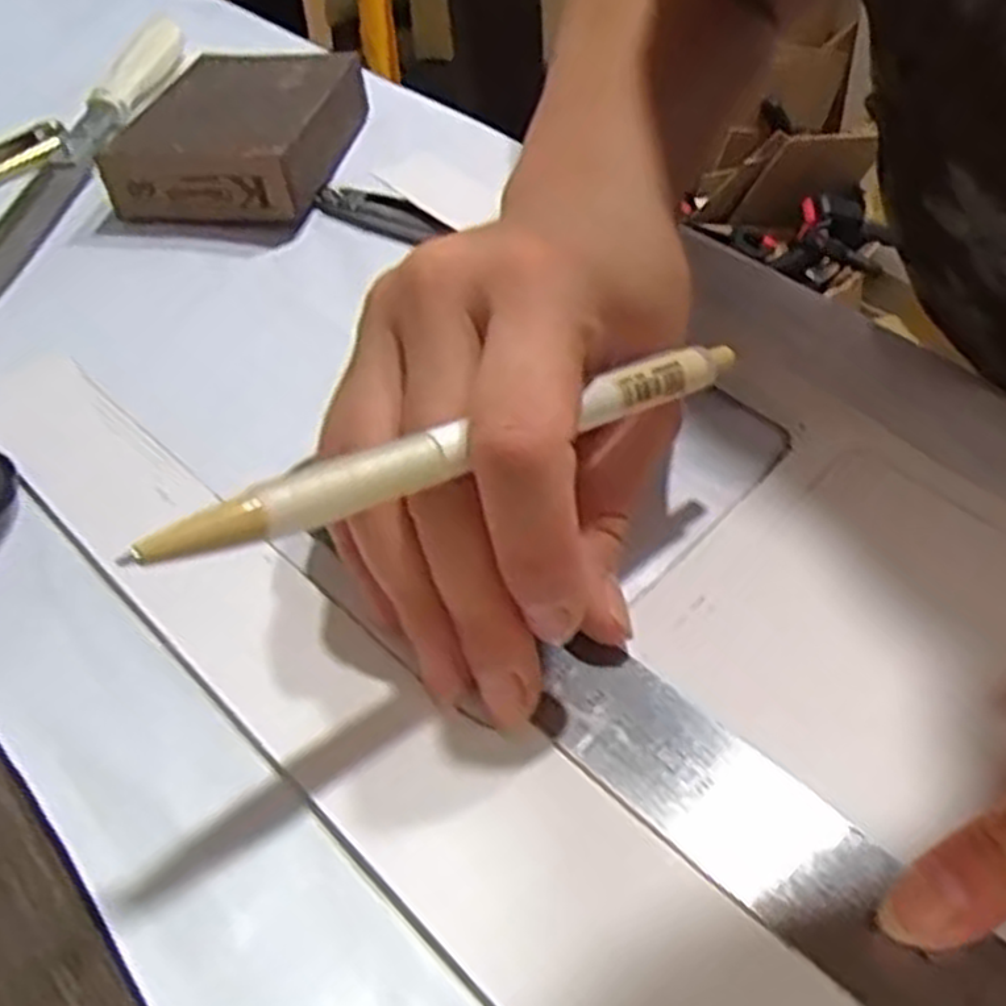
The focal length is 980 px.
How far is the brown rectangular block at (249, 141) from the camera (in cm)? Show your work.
Edges: (108, 142), (354, 142)
Actual size parallel to the image plane ≈ 9.5 cm
Apparent size = 354 − 108 = 246 px
Distance = focal length × actual size / apparent size = 980 × 9.5 / 246 = 37.8 cm
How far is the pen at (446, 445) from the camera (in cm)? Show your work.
Edges: (129, 565), (725, 348)
Actual size parallel to the image plane ≈ 12.8 cm
Apparent size = √((725 − 129)² + (565 − 348)²) = 634 px
Distance = focal length × actual size / apparent size = 980 × 12.8 / 634 = 19.8 cm
